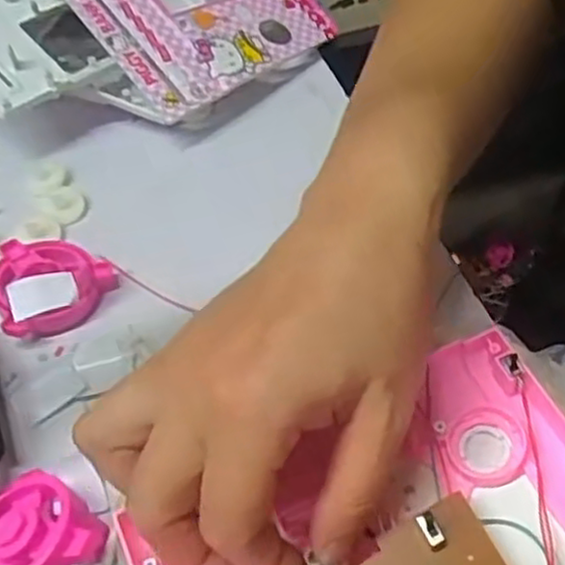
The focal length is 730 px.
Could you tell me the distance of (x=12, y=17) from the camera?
1.526 feet

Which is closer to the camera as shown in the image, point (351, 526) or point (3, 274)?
point (351, 526)

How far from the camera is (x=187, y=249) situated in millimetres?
434

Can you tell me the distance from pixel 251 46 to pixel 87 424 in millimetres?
288

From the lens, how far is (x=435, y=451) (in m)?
0.276

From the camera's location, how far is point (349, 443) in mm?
231

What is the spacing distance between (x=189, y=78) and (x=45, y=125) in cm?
9.5

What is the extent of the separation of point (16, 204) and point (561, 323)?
1.046 ft

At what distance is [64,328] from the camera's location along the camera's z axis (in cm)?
37.2

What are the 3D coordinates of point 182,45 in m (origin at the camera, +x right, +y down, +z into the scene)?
(-0.055, -0.139, 0.455)

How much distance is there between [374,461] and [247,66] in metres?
0.295

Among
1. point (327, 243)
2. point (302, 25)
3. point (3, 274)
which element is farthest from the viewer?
point (302, 25)

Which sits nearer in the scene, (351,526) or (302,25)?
(351,526)

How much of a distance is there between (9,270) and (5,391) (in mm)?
62

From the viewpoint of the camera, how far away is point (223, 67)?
1.485 ft

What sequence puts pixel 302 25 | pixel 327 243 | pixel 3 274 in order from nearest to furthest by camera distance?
pixel 327 243 → pixel 3 274 → pixel 302 25

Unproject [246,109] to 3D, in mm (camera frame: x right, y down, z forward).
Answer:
(-19, -105, 463)

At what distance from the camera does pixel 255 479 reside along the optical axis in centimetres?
21.6

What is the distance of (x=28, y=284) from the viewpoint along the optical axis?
37.1 centimetres

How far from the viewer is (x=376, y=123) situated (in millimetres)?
271

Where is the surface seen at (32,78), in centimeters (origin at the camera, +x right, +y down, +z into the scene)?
(-13.5, -11.2, 44.4)

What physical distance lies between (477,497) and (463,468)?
0.042 ft
